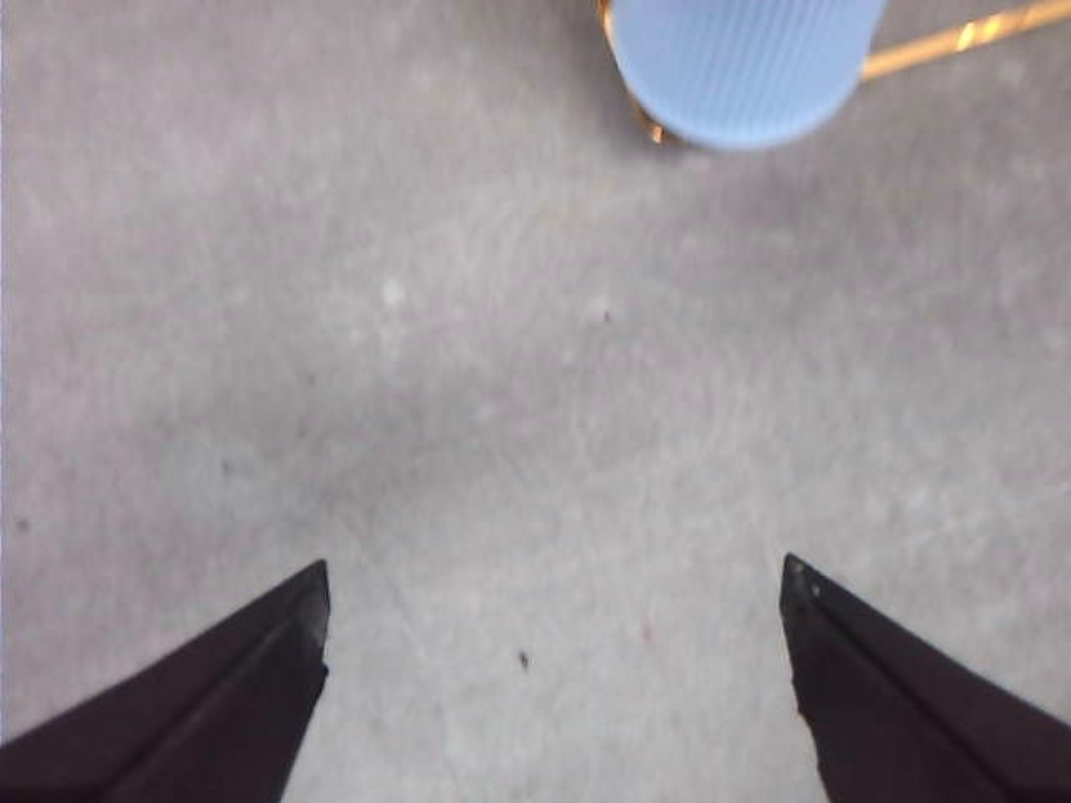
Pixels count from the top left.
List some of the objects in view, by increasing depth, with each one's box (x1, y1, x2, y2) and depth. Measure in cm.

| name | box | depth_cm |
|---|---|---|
| blue ribbed cup | [612, 0, 885, 149] | 21.8 |
| thin wooden stick | [862, 0, 1071, 80] | 29.8 |

